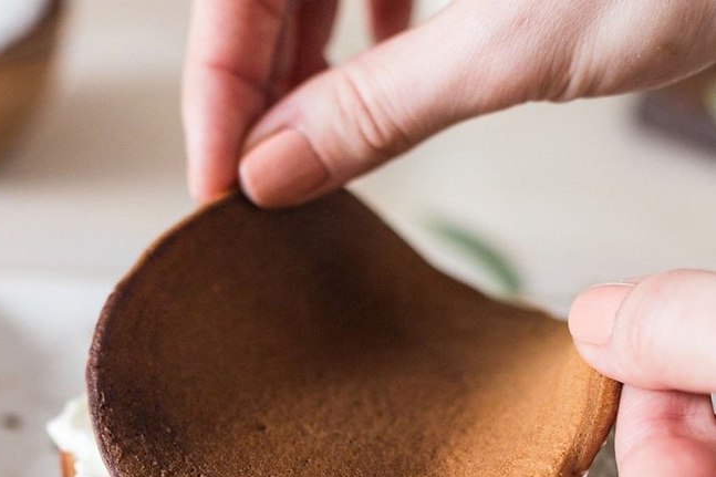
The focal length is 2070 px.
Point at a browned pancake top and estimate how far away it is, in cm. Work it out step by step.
Pixel: (332, 400)
Endpoints: (92, 345), (590, 459)
Apparent span = √((590 − 92)² + (459 − 345)²) = 511 px
Physical span ≈ 10.5 cm
Distance = focal length × physical span ÷ apparent span = 2070 × 10.5 ÷ 511 = 42.5 cm
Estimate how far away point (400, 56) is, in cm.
44.3
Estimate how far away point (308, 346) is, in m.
0.449
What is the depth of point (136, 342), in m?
0.430
